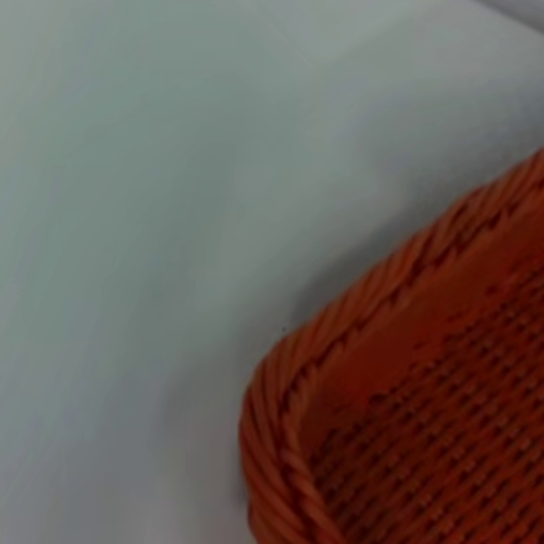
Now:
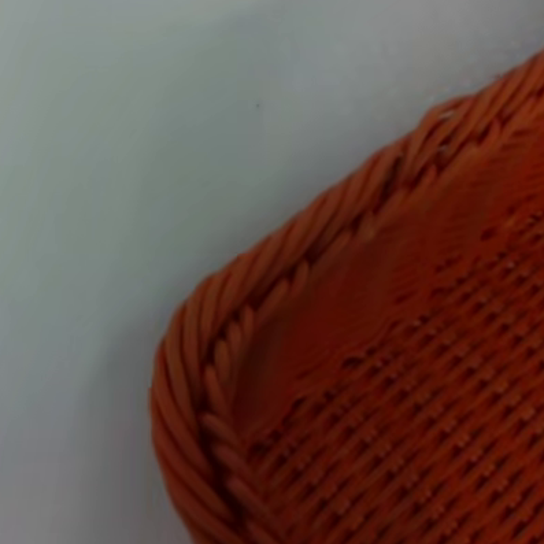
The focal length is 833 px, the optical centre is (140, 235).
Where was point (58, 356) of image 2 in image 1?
[181, 339]
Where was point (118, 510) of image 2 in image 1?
[227, 463]
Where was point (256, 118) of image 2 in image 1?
[338, 155]
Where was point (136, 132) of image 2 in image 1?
[241, 161]
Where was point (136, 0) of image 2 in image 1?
[242, 51]
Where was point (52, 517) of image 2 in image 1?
[178, 463]
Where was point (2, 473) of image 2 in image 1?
[139, 426]
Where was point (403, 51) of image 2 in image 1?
[459, 104]
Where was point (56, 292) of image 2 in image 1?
[179, 287]
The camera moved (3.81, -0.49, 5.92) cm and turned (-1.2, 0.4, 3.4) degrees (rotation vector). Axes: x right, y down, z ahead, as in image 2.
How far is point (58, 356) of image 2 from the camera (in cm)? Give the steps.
In image 1: (181, 339)
Lens distortion: small
With the camera's turn undone = (181, 339) rotated by (1.2, -0.4, -3.4) degrees = (181, 319)
Parallax in x = 181 - 58 = 123 px
Pixels from centre = 181 - 140 = 41 px
Depth = (focal length * move right - pixels from centre * move ahead) / parallax = (833 * 3.81 - 41 * 5.92) / 123 = (3173.73 - 242.72) / 123 = 2931.01 / 123 = 23.8 cm
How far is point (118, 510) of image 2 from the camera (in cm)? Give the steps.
In image 1: (227, 463)
Lens distortion: small
With the camera's turn undone = (227, 463) rotated by (1.2, -0.4, -3.4) degrees = (233, 439)
Parallax in x = 233 - 118 = 115 px
Pixels from centre = 233 - 140 = 93 px
Depth = (focal length * move right - pixels from centre * move ahead) / parallax = (833 * 3.81 - 93 * 5.92) / 115 = (3173.73 - 550.56) / 115 = 2623.17 / 115 = 22.8 cm
